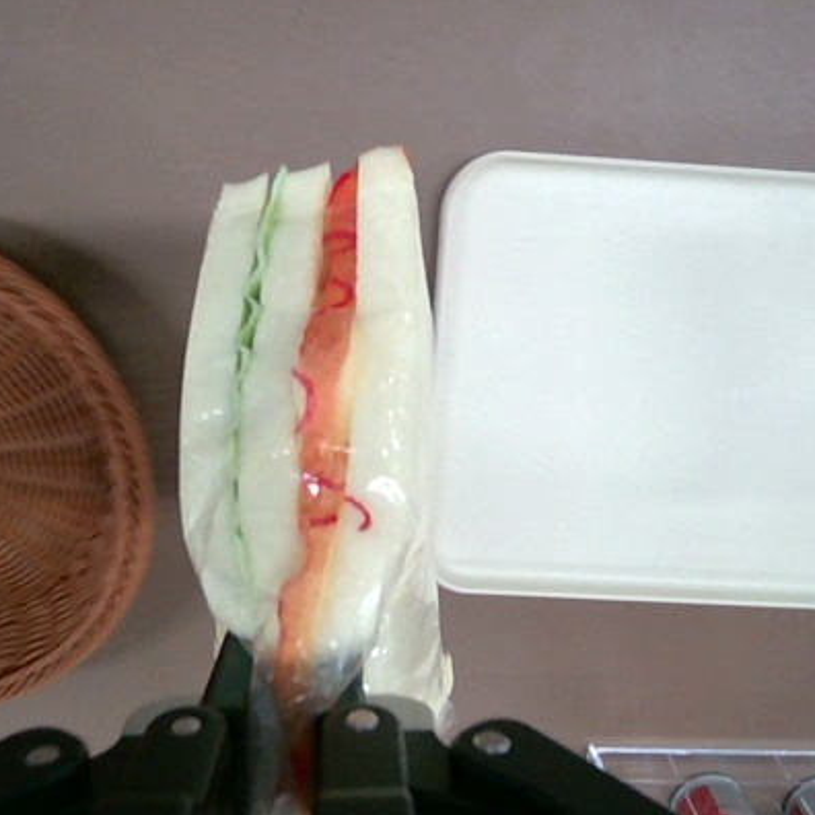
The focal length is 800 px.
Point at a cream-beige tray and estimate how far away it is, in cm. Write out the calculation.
Pixel: (739, 377)
Endpoints: (730, 603), (750, 169)
Span in the image = sqrt((750 - 730)^2 + (603 - 169)^2) = 434 px
Physical span ≈ 27.1 cm
Depth = focal length * physical span / span in the image = 800 * 27.1 / 434 = 50.0 cm
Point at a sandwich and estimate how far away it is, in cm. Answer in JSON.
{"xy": [317, 439], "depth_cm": 14.1}
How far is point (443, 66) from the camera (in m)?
0.422
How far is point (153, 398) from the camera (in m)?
0.475
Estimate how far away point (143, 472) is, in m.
0.428
